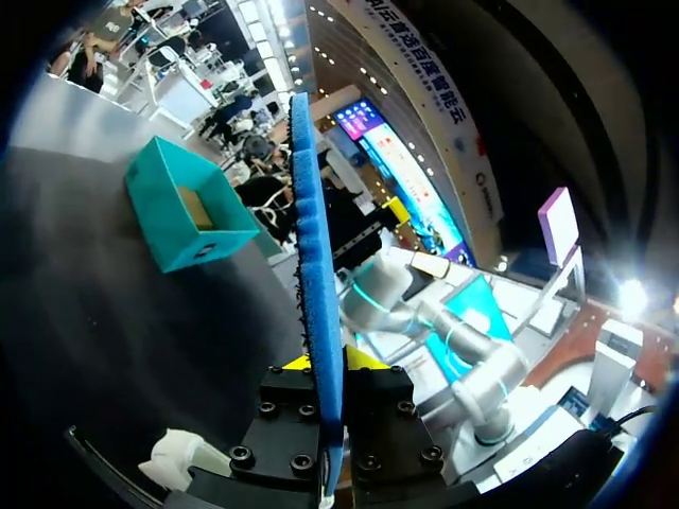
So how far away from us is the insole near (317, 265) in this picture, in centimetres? 5.6cm.
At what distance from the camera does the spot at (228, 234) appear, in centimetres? Its depth is about 50.5cm.
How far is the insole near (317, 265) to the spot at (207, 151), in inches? Straight line: 171.0in.
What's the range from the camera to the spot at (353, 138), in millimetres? I'd estimate 6094mm.
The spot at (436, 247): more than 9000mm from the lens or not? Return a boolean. false
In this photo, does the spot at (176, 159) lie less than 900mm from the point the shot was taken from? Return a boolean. true
